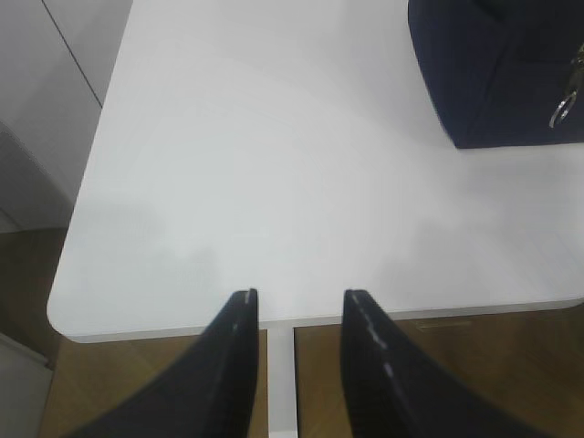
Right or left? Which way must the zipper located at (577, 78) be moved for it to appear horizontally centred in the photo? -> left
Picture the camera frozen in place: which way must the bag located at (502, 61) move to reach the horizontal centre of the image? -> left
